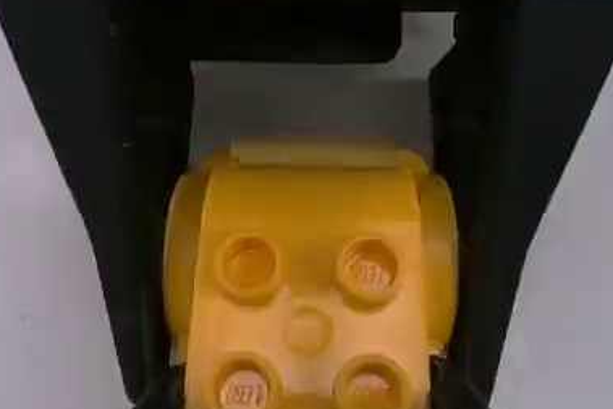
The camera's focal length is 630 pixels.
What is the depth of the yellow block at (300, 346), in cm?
9.9
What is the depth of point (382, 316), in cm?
8.9
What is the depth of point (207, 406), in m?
0.08
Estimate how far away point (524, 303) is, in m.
0.14
